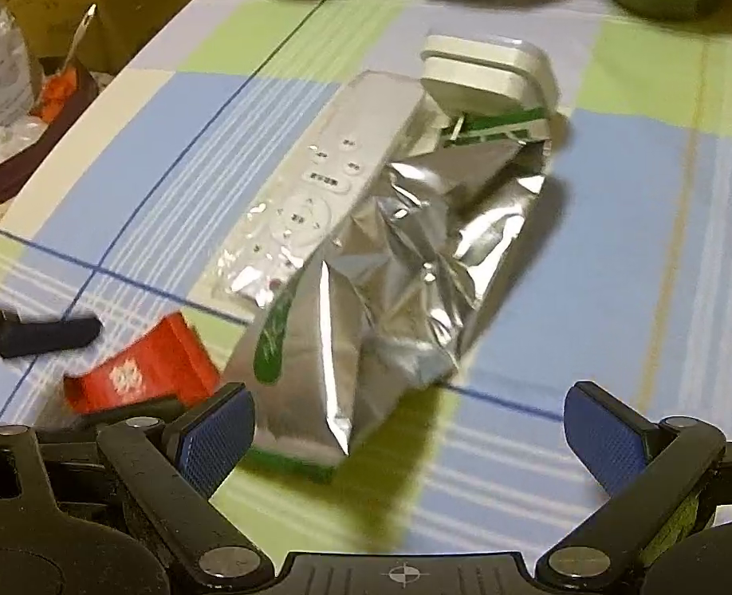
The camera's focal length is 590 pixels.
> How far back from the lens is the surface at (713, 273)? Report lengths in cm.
About 22.9 cm.
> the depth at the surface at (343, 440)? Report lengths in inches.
About 7.1 in.
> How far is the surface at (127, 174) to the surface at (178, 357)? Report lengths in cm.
About 16.1 cm.
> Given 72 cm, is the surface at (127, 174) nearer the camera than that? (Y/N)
Y.
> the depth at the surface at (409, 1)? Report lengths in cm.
About 39.8 cm.
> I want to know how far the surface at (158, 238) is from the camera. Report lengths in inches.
About 12.5 in.
